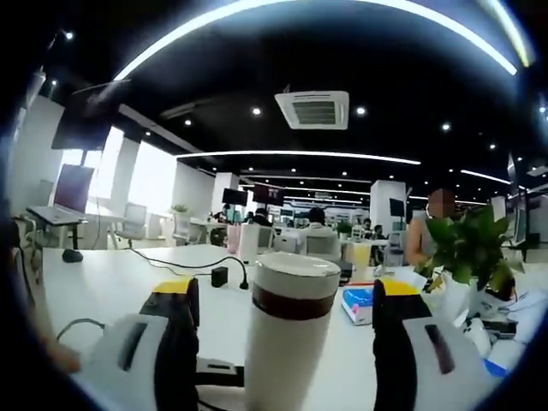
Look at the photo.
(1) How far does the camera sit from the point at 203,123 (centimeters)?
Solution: 357.1 cm.
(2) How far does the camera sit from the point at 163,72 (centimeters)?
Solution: 185.9 cm.
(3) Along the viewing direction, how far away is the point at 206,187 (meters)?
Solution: 6.154 m.
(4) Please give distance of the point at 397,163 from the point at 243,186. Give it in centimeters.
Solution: 510.0 cm.
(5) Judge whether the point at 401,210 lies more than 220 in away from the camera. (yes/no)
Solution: No.
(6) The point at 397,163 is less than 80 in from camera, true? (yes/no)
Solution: No.
